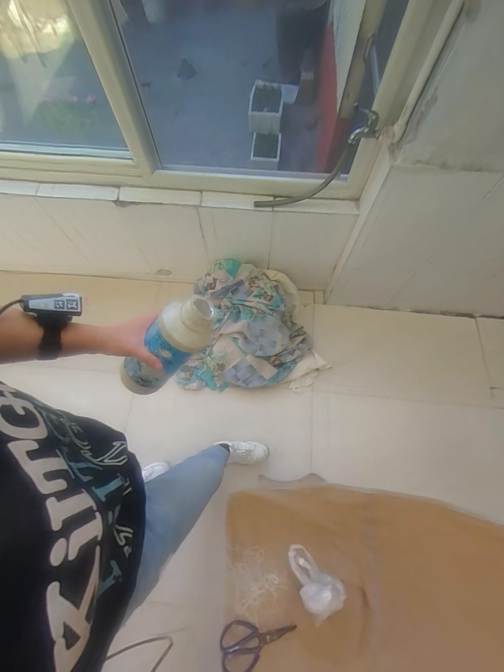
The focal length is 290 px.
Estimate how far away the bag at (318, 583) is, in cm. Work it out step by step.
Opposite edges: (288, 550), (342, 607)
Actual span: about 20.0 cm
Apparent span = sqrt((342 - 288)^2 + (607 - 550)^2) = 79 px
Distance = focal length * actual span / apparent span = 290 * 20.0 / 79 = 73.4 cm
